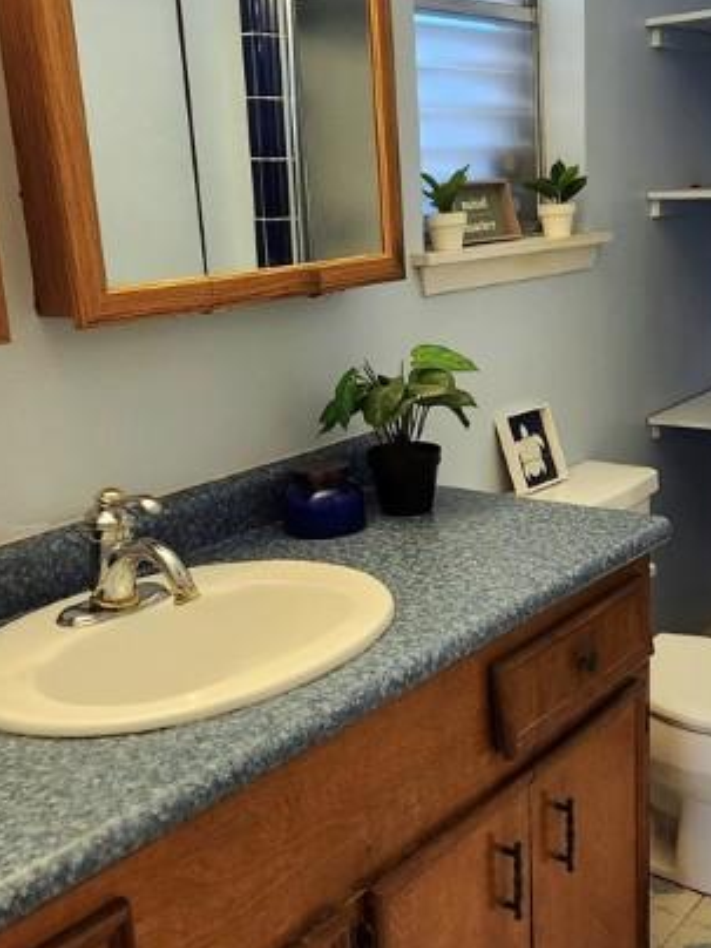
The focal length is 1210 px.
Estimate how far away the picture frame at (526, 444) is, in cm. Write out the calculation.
Opposite edges: (520, 407), (542, 493)
True size ≈ 18.3 cm
Apparent size = √((542 − 520)² + (493 − 407)²) = 89 px
Distance = focal length × true size ÷ apparent size = 1210 × 18.3 ÷ 89 = 248.8 cm
